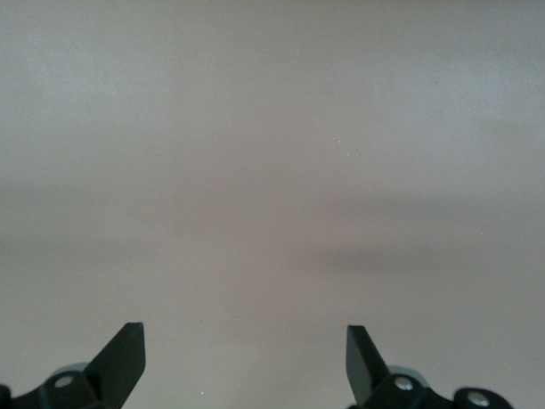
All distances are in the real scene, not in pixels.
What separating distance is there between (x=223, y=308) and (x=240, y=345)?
0.244ft

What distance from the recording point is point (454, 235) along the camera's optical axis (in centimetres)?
55.4

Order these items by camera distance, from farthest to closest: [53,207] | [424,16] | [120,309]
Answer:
[120,309], [53,207], [424,16]

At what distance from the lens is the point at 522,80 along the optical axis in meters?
0.505

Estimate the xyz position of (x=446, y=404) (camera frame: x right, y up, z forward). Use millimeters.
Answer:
(52, -59, 101)

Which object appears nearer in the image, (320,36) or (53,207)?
(320,36)

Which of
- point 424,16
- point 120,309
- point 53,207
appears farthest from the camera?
point 120,309

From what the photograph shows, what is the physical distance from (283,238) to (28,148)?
400 mm

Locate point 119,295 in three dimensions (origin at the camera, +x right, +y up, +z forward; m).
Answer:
(-0.247, -0.147, 0.552)

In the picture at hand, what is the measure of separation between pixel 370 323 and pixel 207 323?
0.900 ft

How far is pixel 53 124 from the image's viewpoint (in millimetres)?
492

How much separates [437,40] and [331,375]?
561 mm

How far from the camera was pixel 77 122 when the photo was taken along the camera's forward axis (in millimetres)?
492

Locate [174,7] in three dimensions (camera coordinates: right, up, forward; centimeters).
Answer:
(-13.2, 26.7, 46.6)

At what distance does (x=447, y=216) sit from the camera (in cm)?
54.6

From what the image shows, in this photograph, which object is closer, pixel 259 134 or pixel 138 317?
pixel 259 134

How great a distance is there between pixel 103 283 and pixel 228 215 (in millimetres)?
231

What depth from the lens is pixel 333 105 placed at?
19.79 inches

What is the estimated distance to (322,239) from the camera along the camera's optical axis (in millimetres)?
545

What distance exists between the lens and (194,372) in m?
0.588

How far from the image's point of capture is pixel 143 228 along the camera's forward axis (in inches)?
20.87

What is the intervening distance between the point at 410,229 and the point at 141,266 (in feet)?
1.420
